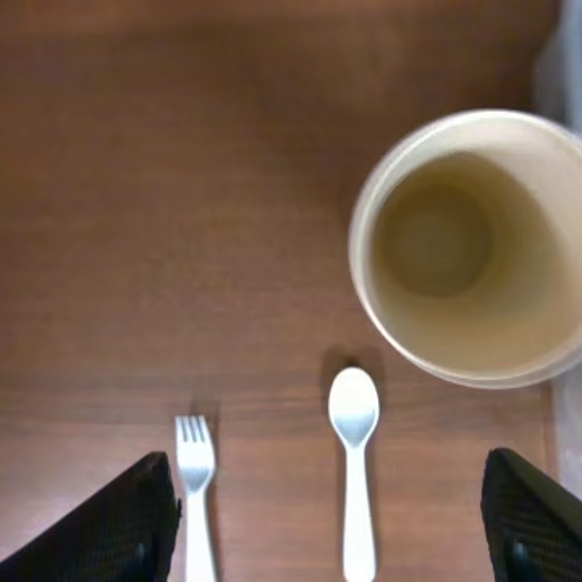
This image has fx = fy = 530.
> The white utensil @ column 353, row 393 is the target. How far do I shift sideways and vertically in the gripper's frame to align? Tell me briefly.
Shift 0.013 m to the right and 0.142 m down.
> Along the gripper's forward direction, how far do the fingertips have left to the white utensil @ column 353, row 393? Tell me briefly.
Something like 0.214 m.
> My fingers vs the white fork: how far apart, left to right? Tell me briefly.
About 0.098 m to the left, I think.
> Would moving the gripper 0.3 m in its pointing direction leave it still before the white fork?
no
